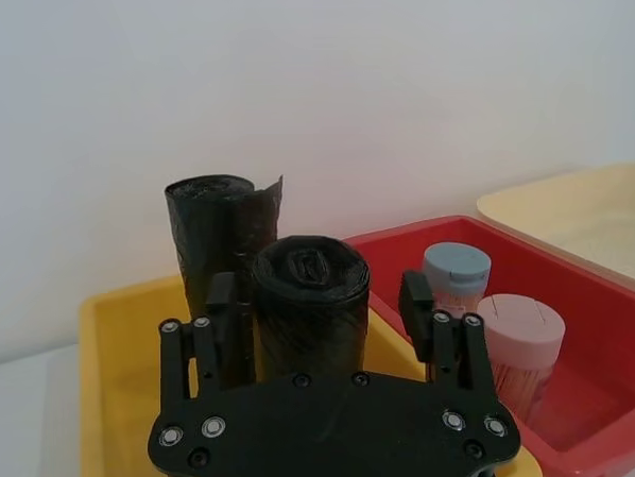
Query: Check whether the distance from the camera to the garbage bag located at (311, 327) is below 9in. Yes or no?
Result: yes
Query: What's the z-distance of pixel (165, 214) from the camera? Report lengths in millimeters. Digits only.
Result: 354
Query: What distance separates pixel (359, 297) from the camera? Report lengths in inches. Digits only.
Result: 5.4
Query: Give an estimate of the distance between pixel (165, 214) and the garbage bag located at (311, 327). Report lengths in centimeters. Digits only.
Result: 25.8
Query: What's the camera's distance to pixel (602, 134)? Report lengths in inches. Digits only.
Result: 24.5
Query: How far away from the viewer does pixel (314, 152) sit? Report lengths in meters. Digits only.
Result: 0.398
